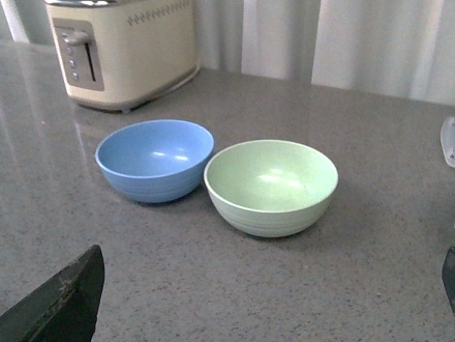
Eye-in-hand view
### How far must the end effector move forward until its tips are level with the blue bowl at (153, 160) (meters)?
Approx. 0.388 m.

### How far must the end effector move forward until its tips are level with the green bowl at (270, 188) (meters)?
Approx. 0.328 m.

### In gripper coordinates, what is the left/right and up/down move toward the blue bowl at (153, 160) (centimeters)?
The in-plane displacement from the gripper axis to the blue bowl at (153, 160) amounts to 11.2 cm left and 19.3 cm down.

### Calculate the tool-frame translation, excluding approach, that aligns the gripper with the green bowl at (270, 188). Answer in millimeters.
In gripper coordinates, pointing the fingers straight at the green bowl at (270, 188) calls for a shift of 34 mm right and 196 mm down.

